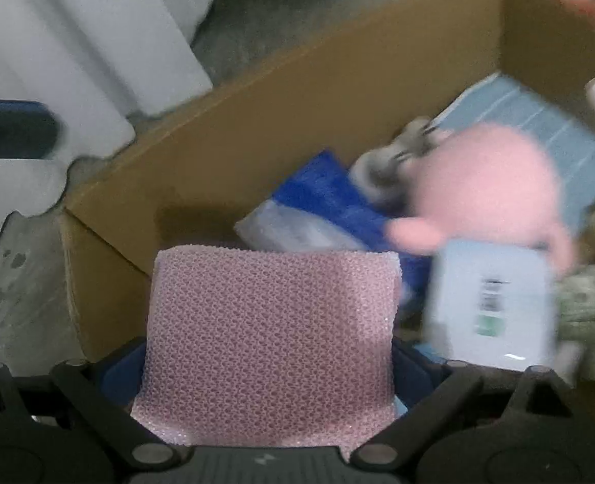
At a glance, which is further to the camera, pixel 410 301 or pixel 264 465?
pixel 410 301

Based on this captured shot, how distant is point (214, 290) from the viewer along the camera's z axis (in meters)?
0.130

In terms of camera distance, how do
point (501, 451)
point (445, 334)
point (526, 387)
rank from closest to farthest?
point (501, 451) → point (526, 387) → point (445, 334)

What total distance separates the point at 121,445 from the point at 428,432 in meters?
0.060

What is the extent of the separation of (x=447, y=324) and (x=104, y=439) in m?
0.158

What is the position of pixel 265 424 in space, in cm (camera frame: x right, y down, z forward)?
(-1.0, 6.0, 11.6)

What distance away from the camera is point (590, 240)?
0.203 m

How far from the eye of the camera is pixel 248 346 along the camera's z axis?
124 mm

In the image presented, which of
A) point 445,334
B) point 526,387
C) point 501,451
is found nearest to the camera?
point 501,451

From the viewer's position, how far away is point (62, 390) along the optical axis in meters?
0.074

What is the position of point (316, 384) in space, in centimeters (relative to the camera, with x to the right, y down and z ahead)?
(0.7, 4.7, 12.0)

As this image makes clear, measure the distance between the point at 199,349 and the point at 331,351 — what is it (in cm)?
4.5

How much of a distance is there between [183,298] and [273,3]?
4.947ft

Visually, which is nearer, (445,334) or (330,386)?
(330,386)

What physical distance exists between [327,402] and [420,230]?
117 mm

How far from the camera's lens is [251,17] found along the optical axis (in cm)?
128.1

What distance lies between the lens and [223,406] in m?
0.117

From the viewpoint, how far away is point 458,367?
0.329 ft

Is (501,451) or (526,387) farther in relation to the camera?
(526,387)

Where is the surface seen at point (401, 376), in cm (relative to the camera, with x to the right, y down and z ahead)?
(3.6, 4.5, 12.2)

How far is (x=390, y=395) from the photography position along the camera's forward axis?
0.406ft

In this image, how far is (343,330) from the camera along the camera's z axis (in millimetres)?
126

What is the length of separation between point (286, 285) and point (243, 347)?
26 mm
